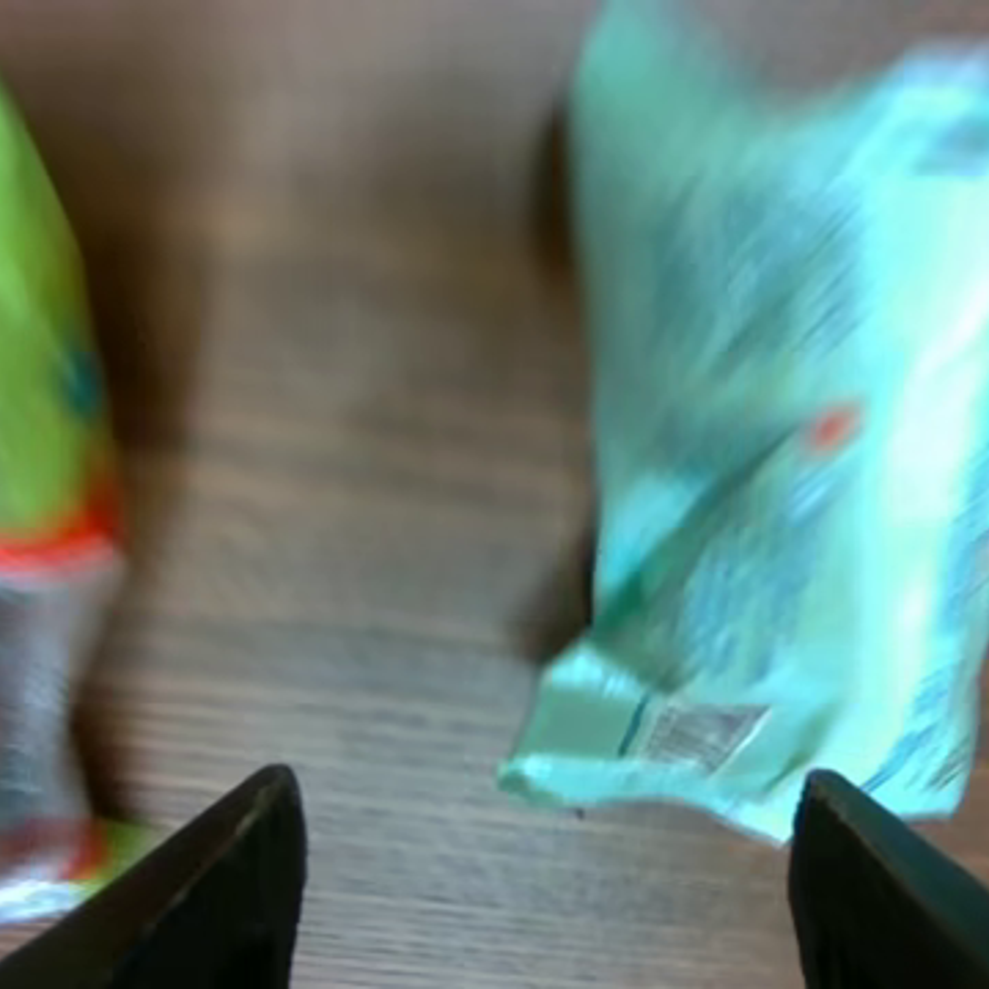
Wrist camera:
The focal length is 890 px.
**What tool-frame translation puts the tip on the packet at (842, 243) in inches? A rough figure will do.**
The packet at (842, 243) is 1 in to the right, 2 in up and 2 in forward.

